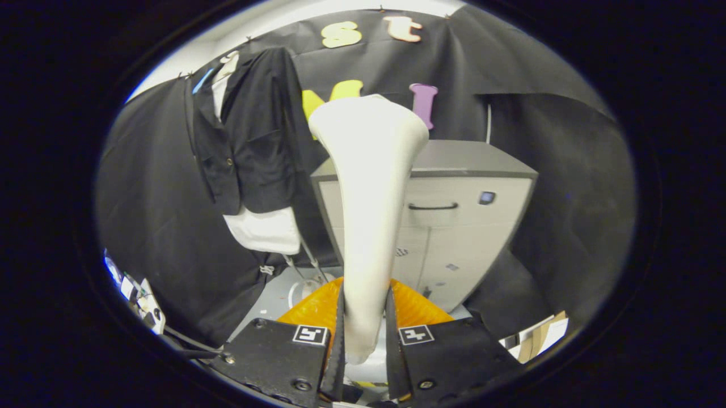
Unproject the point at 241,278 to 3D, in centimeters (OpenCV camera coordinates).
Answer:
(-110.8, 72.7, 119.0)

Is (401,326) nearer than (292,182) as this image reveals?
Yes

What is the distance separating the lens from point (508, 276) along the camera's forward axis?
58.7cm

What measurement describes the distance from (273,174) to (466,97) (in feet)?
2.984

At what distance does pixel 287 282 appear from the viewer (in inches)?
52.46

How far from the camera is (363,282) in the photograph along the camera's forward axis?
105 mm

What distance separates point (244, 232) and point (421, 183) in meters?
0.574

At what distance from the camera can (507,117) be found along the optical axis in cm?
50.5

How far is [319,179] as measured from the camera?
14.44 inches

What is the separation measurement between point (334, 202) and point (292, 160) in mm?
199

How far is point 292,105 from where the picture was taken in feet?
1.261

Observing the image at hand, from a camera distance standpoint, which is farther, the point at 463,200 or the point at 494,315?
the point at 494,315

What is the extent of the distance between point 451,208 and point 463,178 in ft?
0.264

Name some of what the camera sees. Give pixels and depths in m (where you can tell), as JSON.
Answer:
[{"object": "cream plastic garment steamer", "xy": [369, 192]}, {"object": "black hanging jacket", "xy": [249, 141], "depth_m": 0.381}]

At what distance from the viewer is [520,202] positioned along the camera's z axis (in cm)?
33.1

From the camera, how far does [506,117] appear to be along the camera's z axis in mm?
507

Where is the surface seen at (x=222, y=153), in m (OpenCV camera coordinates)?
(-0.450, -0.189, 0.403)

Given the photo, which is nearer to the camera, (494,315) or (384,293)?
(384,293)
